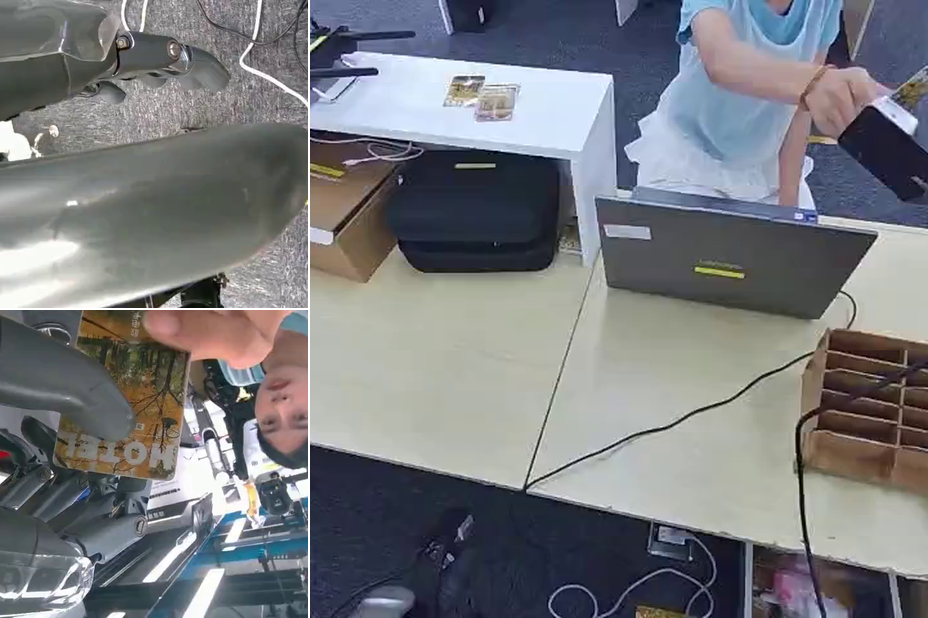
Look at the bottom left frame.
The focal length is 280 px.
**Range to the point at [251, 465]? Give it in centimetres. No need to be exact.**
181

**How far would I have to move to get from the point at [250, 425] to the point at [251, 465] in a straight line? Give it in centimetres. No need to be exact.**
25

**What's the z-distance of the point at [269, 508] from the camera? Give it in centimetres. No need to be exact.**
196

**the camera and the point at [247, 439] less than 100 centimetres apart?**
no

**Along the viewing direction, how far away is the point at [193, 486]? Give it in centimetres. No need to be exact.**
794

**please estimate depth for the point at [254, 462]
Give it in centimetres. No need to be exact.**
181

